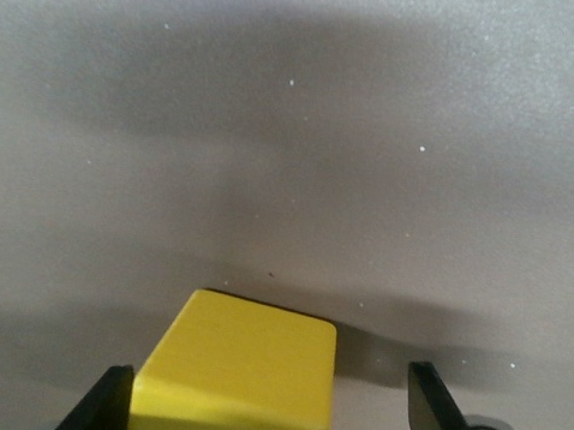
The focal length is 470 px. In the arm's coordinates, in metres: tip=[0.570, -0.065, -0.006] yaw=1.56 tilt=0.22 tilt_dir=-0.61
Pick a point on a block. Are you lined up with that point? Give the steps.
Block: at (232, 408)
Where the gripper would land: (272, 372)
Offset right in the image ≈ -0.003 m
Offset up in the image ≈ 0.020 m (measured in the arm's xy plane; from this camera angle, the point appears below the landing spot)
Image right, in the arm's axes = (cos(yaw), sin(yaw)) = (cos(1.56), sin(1.56)) = (0.011, 1.000)
Image up, in the arm's axes = (-sin(yaw), cos(yaw)) = (-1.000, 0.011)
Move = offset right * image right + offset up * image up = -0.003 * (0.011, 1.000) + 0.020 * (-1.000, 0.011) = (-0.020, -0.003) m
Goal = tip + move = (0.570, -0.065) + (-0.020, -0.003) = (0.550, -0.068) m
Length of the move = sqrt((-0.020)^2 + (-0.003)^2) = 0.02022 m
Lined up (within 0.02 m)? 0.02022 >= 0.02, so no
